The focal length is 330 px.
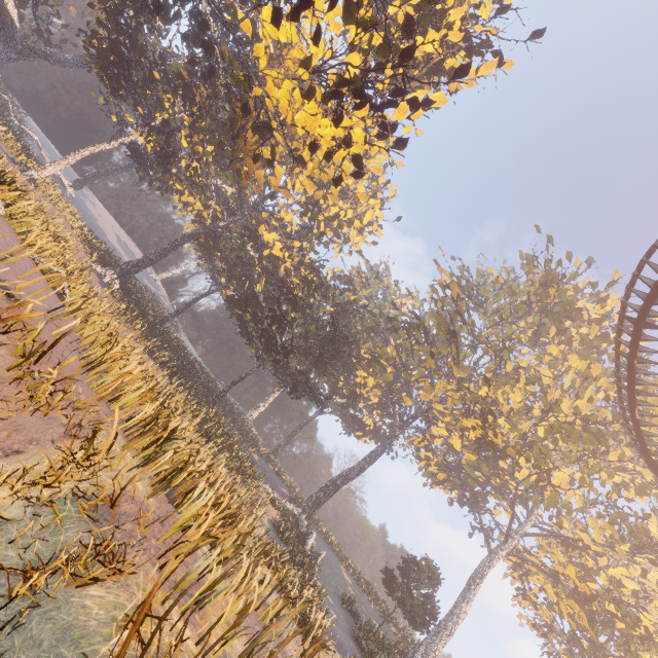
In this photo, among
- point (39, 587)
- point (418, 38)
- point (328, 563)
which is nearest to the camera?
point (39, 587)

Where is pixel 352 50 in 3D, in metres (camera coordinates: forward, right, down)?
(14.34, 1.01, -12.12)

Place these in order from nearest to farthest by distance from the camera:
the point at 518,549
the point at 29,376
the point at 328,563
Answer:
the point at 29,376 < the point at 328,563 < the point at 518,549

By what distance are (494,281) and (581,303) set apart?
8.69 meters

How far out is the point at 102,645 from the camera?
3934mm

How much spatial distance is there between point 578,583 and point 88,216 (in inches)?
3081

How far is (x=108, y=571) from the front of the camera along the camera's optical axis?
4695 millimetres

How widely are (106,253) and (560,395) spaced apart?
173ft

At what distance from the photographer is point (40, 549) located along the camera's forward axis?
460cm

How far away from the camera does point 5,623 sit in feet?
11.3

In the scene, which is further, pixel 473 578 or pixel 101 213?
pixel 101 213

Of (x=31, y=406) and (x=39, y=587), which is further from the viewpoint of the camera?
(x=31, y=406)

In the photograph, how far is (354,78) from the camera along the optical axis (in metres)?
14.8

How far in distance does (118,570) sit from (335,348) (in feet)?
97.8

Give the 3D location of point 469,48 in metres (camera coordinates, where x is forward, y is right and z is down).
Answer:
(21.17, 9.03, -18.03)

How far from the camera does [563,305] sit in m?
32.8

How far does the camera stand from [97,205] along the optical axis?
240 feet

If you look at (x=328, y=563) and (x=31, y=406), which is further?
(x=328, y=563)

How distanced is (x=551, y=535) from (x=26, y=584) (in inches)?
1345

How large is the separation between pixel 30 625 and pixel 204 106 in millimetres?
39421

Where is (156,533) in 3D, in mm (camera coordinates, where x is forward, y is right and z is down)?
(6250, -3271, 3877)

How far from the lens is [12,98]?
58250mm

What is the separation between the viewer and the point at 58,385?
657 centimetres
